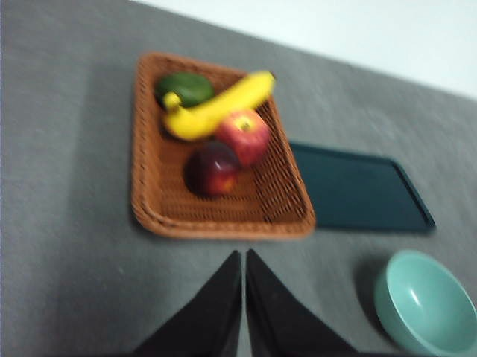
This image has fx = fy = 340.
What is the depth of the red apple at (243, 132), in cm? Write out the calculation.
Physical span ≈ 6.5 cm
Opposite edges: (228, 117), (264, 154)
Span in the image = √((264 - 228)² + (154 - 117)²) = 52 px
Distance from the camera = focal length · physical span / span in the image = 340 · 6.5 / 52 = 42.5 cm
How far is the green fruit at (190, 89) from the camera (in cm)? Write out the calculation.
Physical span ≈ 8.0 cm
Opposite edges: (154, 89), (214, 89)
Span in the image = 214 - 154 = 60 px
Distance from the camera = focal length · physical span / span in the image = 340 · 8.0 / 60 = 45.3 cm
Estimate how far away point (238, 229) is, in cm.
32.9
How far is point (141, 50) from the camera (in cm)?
56.8
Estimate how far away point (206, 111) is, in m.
0.441
